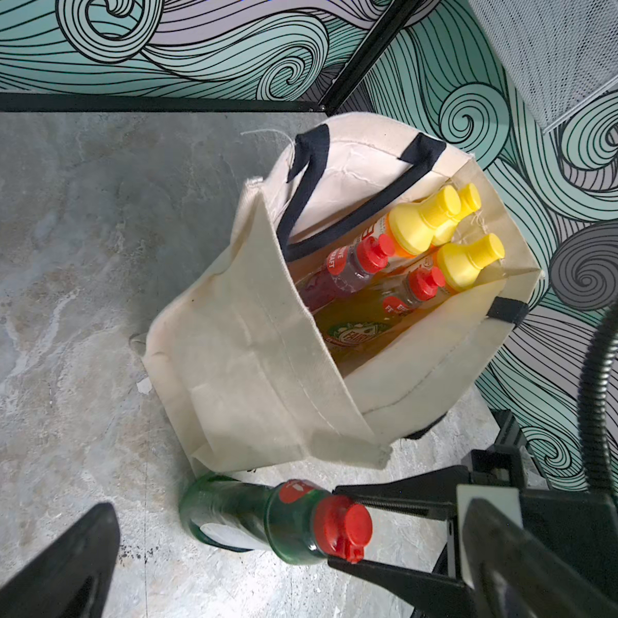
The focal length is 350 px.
(1) Work out how far left or right the dark green Fairy bottle at column 291, row 518 is from the claw. Reply in plain English.
Solution: Probably 0.1 centimetres to the right.
(2) Hey, is the hand aimed at the red bottle at column 356, row 260 to within about 2.7 centimetres? (yes/no)
Solution: No.
(3) Right or left: which way to slide the gripper toward the shopping bag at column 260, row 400? Reply in plain English.
Solution: Left for the shopping bag.
(4) Along the approach direction, how far is the red bottle at column 356, row 260 past the fingertips? Reply in plain English.
Solution: 24.4 centimetres from the fingertips.
(5) According to the camera on the gripper, do we move up or down to point at the dark green Fairy bottle at column 291, row 518? Reply in plain English.
Solution: It has to go down to point at the dark green Fairy bottle at column 291, row 518.
(6) Along the viewing direction, how far away is the dark green Fairy bottle at column 291, row 518? Reply in plain English.
Solution: Depth: 22.8 centimetres.
